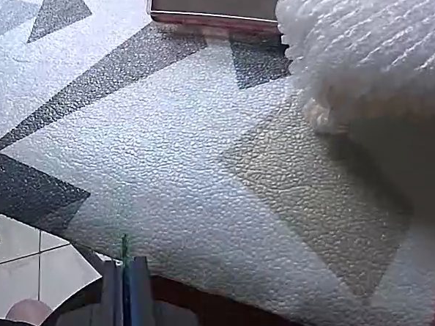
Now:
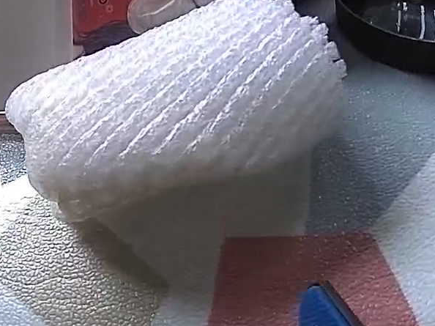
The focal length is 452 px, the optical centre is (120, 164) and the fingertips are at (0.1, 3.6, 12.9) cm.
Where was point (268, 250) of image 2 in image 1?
out of view
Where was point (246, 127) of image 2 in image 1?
out of view
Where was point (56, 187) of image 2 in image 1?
[338, 91]
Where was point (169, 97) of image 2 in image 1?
out of view
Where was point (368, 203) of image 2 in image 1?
out of view
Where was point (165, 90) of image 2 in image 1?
out of view
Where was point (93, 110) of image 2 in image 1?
[390, 22]
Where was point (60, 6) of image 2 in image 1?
out of view
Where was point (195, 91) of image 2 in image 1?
out of view
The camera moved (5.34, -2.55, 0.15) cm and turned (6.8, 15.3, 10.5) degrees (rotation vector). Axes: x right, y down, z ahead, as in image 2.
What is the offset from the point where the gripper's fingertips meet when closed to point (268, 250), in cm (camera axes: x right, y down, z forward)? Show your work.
In image 1: out of view, so can't triangulate
Depth ≈ 15.3 cm
Right of the camera ≈ 5.3 cm
Down from the camera ≈ 3.1 cm
From the fingertips = (right, down, depth) − fingertips = (5.3, 3.1, 15.3) − (0.1, 3.6, 12.9) = (5.2, -0.5, 2.4) cm
Between the fingers? no
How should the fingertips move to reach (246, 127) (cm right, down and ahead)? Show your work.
In image 1: out of view, so can't triangulate
Depth ≈ 13.8 cm
Right of the camera ≈ 4.0 cm
Down from the camera ≈ -1.2 cm
From the fingertips = (right, down, depth) − fingertips = (4.0, -1.2, 13.8) − (0.1, 3.6, 12.9) = (3.9, -4.8, 0.9) cm
Between the fingers? no
